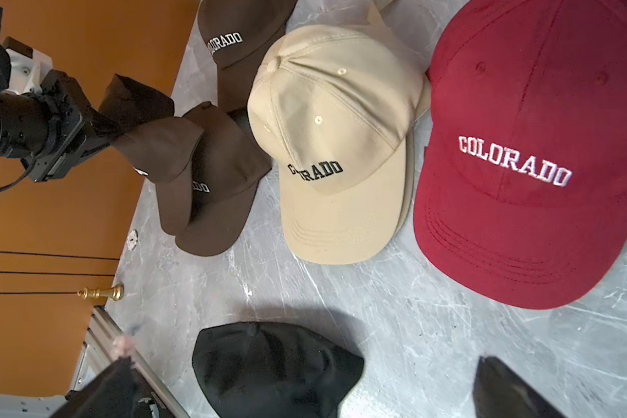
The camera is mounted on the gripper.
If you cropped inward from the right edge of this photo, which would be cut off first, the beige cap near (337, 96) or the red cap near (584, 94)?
the red cap
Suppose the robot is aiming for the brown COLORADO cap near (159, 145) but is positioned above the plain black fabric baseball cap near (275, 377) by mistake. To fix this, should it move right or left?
left
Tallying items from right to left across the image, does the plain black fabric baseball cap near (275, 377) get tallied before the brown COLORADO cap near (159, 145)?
yes
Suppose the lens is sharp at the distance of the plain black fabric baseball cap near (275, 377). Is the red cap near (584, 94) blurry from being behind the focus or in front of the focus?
in front of the focus
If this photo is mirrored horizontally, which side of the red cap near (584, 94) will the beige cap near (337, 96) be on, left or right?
right
